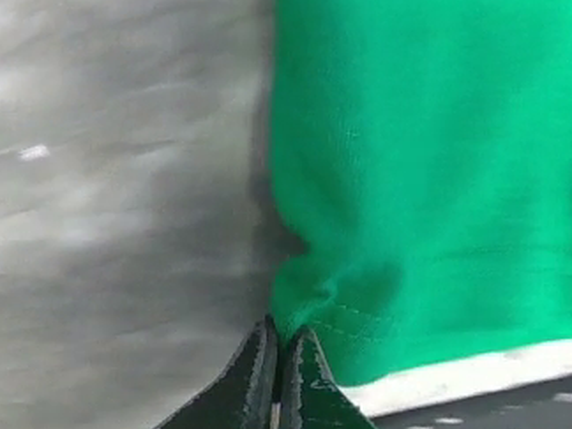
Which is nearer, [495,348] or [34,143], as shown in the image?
[34,143]

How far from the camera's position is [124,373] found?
155mm

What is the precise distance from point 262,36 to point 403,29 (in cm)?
3.0

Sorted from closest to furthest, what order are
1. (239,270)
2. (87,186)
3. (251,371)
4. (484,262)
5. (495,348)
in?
(251,371), (87,186), (239,270), (484,262), (495,348)

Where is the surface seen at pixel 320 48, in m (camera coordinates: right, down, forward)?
(0.007, -0.032, 0.138)

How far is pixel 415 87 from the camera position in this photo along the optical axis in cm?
15.2

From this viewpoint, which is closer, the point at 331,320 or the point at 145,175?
the point at 145,175

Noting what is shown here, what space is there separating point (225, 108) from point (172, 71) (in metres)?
0.013

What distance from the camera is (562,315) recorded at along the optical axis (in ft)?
0.661

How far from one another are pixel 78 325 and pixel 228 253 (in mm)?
35

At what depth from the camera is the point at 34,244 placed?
5.32 inches

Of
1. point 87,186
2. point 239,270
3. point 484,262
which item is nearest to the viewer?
point 87,186

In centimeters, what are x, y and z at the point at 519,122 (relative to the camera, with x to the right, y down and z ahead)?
(5.7, -2.2, 16.7)

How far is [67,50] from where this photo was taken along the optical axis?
0.124 meters

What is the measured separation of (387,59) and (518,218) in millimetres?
61

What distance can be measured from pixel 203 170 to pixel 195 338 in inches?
1.61

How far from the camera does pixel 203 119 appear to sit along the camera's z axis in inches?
5.48

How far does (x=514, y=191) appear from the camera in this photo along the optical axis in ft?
0.577

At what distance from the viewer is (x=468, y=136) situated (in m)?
0.163

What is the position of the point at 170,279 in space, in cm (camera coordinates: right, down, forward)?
(-2.5, 1.4, 15.1)

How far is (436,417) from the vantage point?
0.685ft

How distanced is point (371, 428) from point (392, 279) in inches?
3.21
